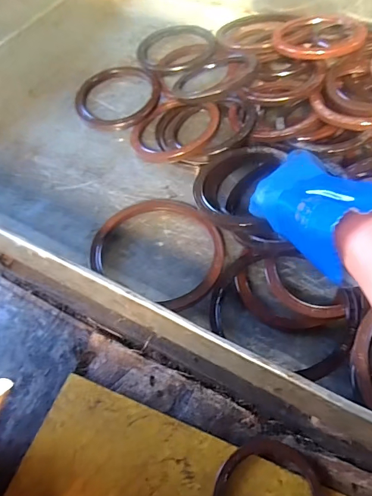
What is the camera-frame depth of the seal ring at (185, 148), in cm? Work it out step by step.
Edge pixels: (130, 145), (220, 117)
Real span parallel to the image plane: about 15.8 cm
Apparent span = sqrt((220 - 130)^2 + (145 - 117)^2) = 94 px
Focal length: about 390 px
Depth = focal length * real span / apparent span = 390 * 15.8 / 94 = 65.6 cm
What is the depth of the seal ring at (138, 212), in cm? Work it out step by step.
Edge pixels: (106, 220), (219, 278)
Real span parallel to the image plane: about 18.3 cm
Apparent span = sqrt((219 - 106)^2 + (278 - 220)^2) = 127 px
Depth = focal length * real span / apparent span = 390 * 18.3 / 127 = 56.2 cm
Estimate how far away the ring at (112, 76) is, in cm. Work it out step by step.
Edge pixels: (74, 98), (160, 98)
Real span parallel to the image plane: about 15.6 cm
Apparent span = 160 - 74 = 86 px
Depth = focal length * real span / apparent span = 390 * 15.6 / 86 = 70.7 cm
